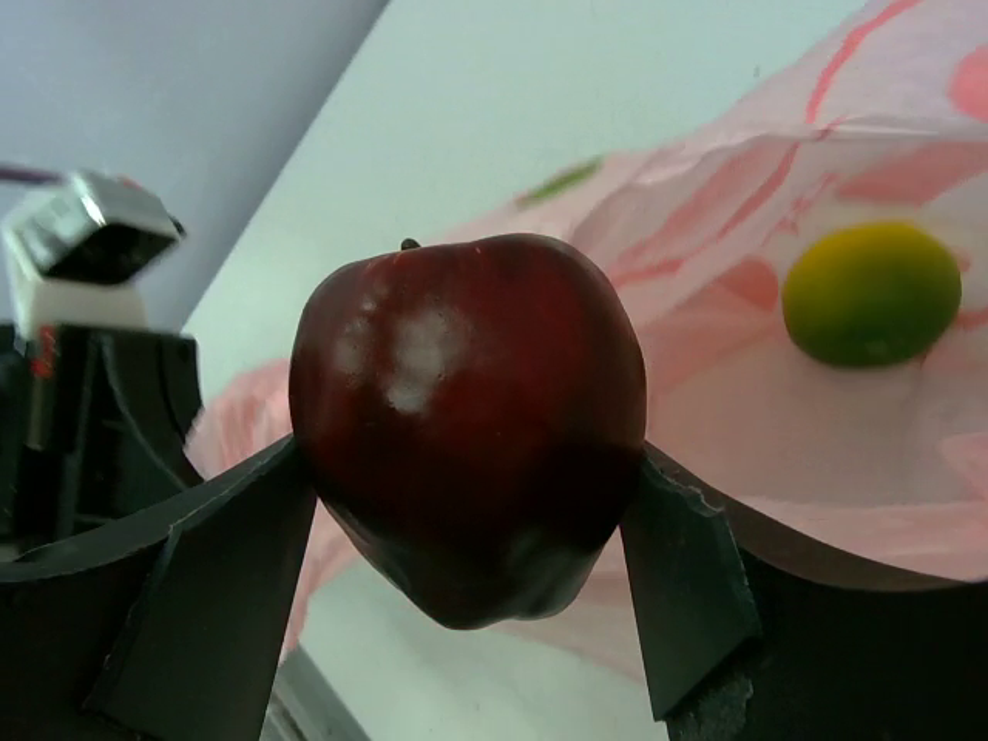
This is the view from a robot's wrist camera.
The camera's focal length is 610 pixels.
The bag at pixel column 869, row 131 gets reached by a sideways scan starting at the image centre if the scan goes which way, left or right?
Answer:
Right.
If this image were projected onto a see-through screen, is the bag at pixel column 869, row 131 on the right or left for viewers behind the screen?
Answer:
Left.
